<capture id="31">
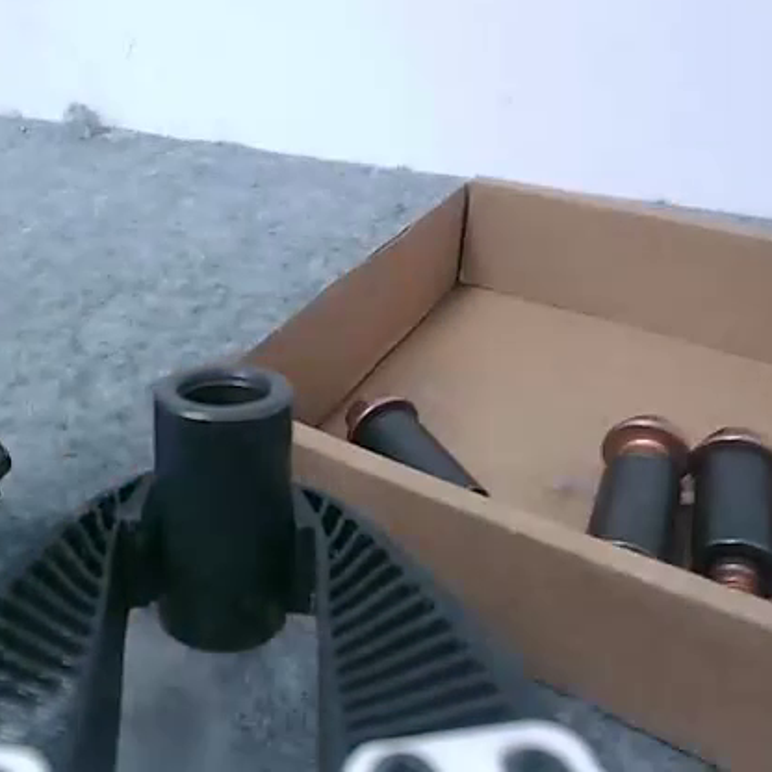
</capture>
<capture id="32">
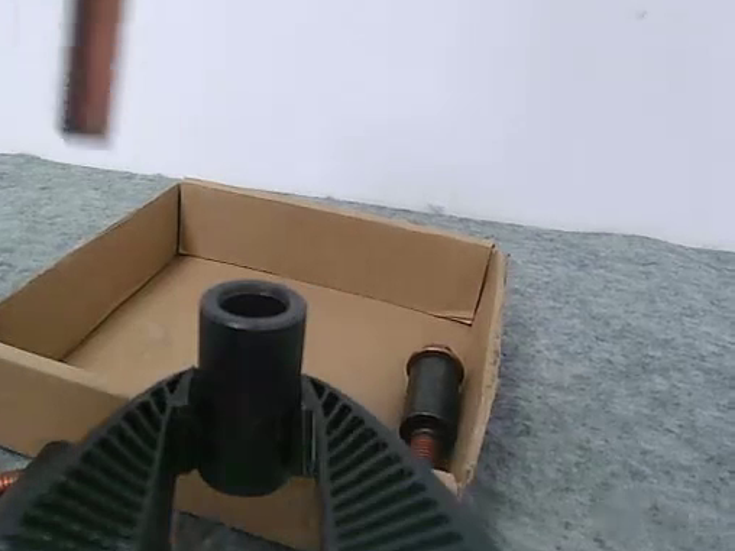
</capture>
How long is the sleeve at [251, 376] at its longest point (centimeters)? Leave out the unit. 3.8
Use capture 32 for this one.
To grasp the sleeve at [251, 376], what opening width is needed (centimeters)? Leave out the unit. 1.9
